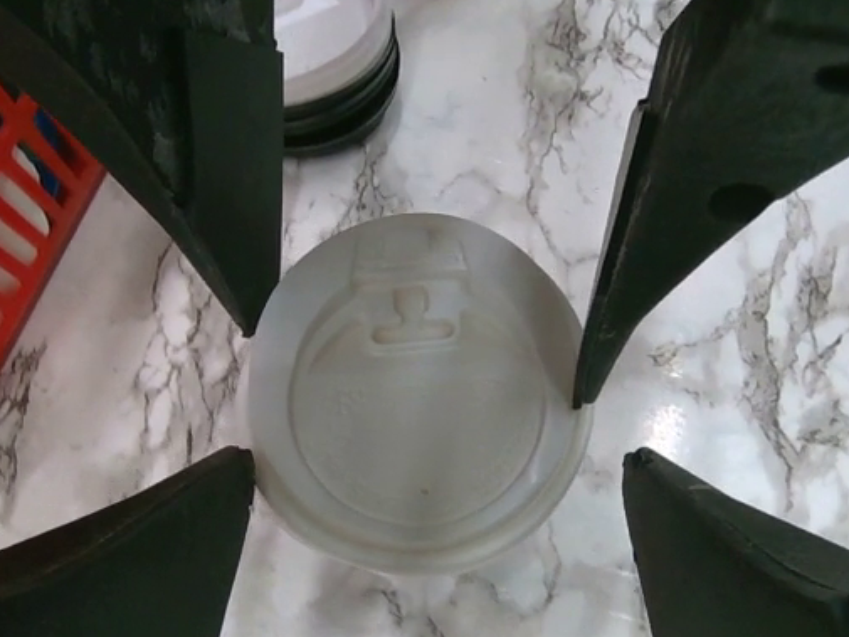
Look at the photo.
> Suppose you drive the end effector forward by 20 centimeters. Would you still come up short of the red basket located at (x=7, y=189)? Format: JSON
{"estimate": false}
> Please tell me the depth of the lid located at (x=421, y=437) as seen from the camera. Answer in cm. Format: JSON
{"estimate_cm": 14.9}
> gripper to the red basket: go left or go right? Format: JSON
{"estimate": "left"}
